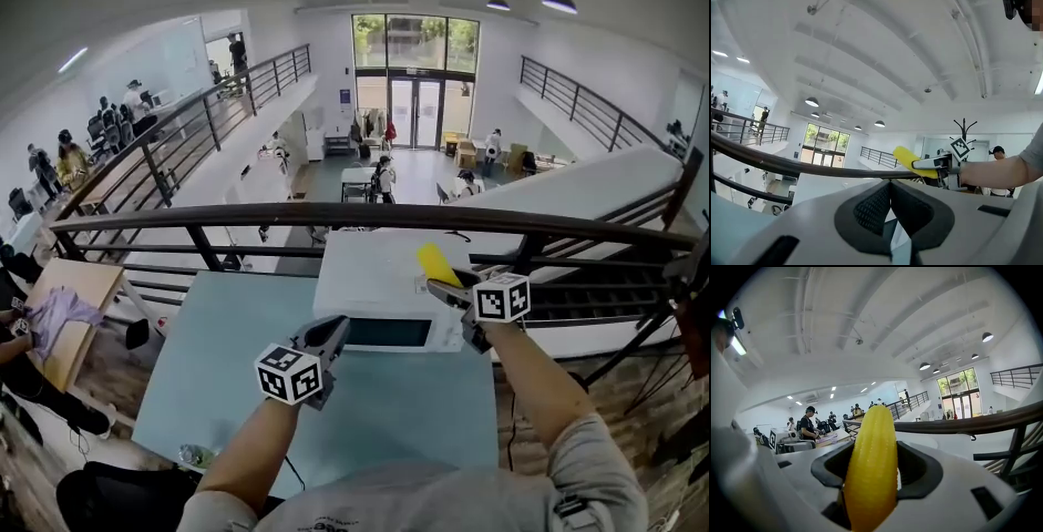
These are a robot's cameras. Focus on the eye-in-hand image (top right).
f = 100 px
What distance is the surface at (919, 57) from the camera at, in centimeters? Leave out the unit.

193.3

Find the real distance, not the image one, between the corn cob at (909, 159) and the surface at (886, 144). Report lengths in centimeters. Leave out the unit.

579.4

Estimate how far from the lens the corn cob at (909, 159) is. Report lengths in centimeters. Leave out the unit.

27.0

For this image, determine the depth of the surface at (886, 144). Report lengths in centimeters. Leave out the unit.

600.9

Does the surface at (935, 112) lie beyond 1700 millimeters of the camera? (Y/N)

Y.

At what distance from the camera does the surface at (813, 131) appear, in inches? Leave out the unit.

266.1

